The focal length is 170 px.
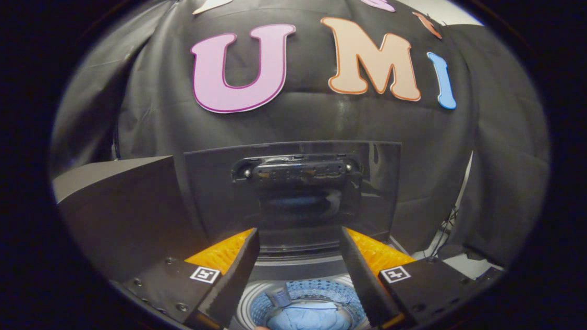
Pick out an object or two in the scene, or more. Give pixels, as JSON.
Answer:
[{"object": "drum", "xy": [310, 292]}, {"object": "top-loading washing machine", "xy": [280, 268]}, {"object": "light blue garment", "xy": [308, 321]}, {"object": "dark flat-topped block", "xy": [118, 199]}]

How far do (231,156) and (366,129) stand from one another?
33.9 cm

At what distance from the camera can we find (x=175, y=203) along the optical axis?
0.230m

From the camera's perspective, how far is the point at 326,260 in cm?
27.0

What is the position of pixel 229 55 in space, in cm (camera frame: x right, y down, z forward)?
(-17.7, -33.2, 34.1)

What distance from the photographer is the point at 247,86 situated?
1.212 feet

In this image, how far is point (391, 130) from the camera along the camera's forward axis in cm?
41.2

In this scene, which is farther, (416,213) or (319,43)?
(416,213)

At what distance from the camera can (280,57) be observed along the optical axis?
346 millimetres

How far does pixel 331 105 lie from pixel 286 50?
0.677 feet

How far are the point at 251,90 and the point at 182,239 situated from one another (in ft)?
1.286

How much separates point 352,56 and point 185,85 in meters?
0.469

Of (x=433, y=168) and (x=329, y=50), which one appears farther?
(x=433, y=168)

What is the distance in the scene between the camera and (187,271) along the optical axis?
2.29 inches

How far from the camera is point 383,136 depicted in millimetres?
417

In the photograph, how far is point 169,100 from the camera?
371 mm

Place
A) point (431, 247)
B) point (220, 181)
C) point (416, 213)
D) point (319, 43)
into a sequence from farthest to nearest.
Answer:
point (431, 247) → point (416, 213) → point (319, 43) → point (220, 181)

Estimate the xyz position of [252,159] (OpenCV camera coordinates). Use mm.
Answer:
(-62, -10, 252)
